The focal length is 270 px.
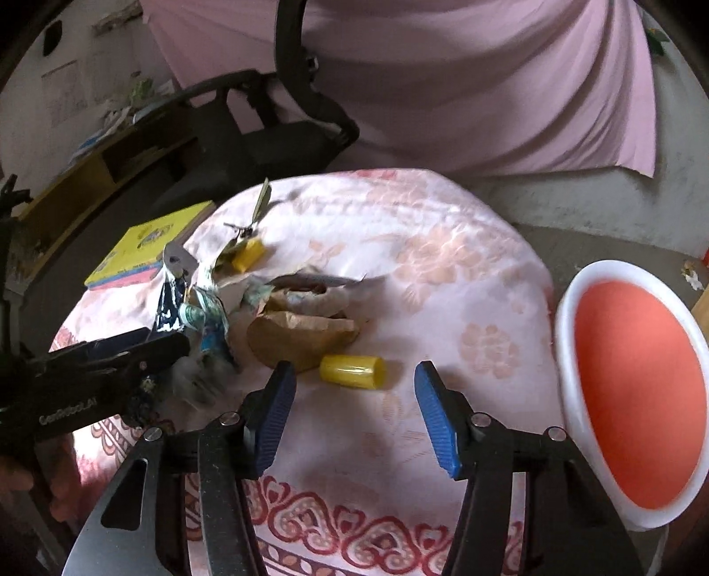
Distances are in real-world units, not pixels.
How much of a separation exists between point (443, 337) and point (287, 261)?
133 millimetres

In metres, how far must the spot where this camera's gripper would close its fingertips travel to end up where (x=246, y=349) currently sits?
0.06

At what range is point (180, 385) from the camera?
121 millimetres

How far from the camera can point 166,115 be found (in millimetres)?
638

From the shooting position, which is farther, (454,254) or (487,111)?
(487,111)

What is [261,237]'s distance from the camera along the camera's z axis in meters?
0.23

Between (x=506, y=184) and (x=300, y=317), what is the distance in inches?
42.82

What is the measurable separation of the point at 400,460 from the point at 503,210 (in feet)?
3.78

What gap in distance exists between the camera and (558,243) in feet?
2.94

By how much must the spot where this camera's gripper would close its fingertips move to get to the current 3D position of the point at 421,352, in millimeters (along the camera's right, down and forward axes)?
(34, -8, 3)

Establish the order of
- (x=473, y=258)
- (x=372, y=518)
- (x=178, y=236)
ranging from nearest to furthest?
(x=372, y=518), (x=473, y=258), (x=178, y=236)

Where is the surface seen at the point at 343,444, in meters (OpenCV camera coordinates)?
(-0.003, 0.064, 0.105)

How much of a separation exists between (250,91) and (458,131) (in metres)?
0.71

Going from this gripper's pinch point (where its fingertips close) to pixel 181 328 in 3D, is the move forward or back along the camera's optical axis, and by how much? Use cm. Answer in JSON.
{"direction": "forward", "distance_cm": 2.7}

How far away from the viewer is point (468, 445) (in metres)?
0.06

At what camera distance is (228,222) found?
0.836 ft

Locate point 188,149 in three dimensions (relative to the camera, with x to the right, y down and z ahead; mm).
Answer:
(-622, -562, 797)

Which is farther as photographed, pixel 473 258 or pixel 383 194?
pixel 383 194

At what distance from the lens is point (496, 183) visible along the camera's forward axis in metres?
0.89

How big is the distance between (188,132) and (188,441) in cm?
110.2

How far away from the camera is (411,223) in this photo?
206 millimetres

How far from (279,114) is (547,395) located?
996mm

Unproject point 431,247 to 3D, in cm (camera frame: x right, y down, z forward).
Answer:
(5.9, -3.6, 19.2)

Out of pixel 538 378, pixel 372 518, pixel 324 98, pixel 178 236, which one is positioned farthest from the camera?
pixel 324 98

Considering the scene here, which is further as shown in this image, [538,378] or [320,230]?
[320,230]

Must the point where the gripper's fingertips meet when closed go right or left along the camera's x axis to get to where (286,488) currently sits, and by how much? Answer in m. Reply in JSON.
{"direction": "left", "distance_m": 0.028}

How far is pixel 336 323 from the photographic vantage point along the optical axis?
0.402ft
